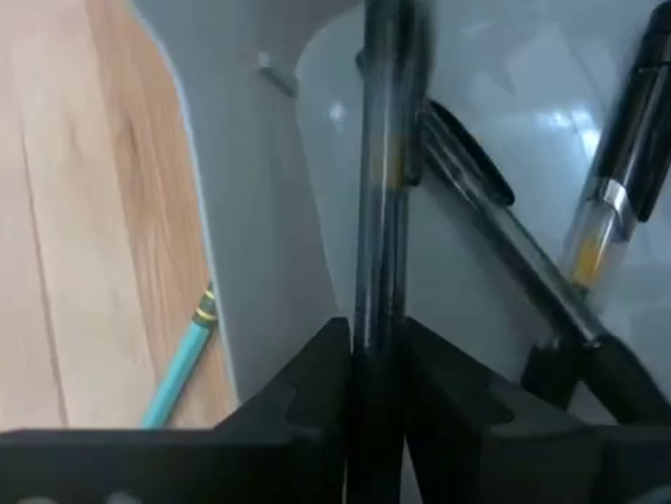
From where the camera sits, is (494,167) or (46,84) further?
(46,84)

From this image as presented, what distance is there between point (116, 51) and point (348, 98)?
0.100m

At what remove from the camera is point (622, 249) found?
11.0 centimetres

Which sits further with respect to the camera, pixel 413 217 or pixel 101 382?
pixel 101 382

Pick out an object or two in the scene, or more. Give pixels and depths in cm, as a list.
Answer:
- slim glossy black pen (385,168): 8.8 cm

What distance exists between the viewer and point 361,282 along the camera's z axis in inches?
3.50

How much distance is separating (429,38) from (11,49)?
0.585 ft

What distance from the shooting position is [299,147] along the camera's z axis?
0.137 meters

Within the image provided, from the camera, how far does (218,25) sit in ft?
0.343

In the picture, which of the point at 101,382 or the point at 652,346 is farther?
the point at 101,382

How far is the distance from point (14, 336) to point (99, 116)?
3.75 inches

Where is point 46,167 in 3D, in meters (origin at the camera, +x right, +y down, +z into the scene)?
(-0.117, -0.034, 0.180)

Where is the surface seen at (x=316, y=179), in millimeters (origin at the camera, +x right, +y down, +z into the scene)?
(-6, -22, 138)

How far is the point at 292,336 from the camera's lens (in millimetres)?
109

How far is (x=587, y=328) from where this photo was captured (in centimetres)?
10.0

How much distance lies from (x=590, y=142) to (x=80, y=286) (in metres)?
0.176

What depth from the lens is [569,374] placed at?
0.104 m

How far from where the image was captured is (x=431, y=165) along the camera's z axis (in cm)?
12.0
